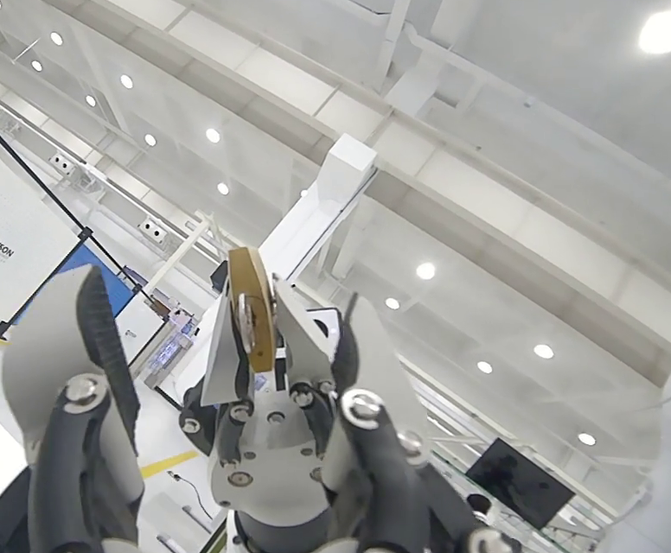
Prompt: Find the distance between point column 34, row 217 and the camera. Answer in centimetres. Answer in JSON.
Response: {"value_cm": 250.8}

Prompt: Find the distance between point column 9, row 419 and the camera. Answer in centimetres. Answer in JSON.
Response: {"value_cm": 180.9}

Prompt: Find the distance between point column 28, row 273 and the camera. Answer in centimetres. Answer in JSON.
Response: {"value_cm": 274.5}

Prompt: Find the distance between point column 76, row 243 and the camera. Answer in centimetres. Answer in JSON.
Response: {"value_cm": 304.1}

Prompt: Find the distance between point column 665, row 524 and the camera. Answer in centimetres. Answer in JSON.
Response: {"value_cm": 38.8}

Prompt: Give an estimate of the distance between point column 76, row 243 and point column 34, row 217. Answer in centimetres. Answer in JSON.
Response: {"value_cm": 55.2}

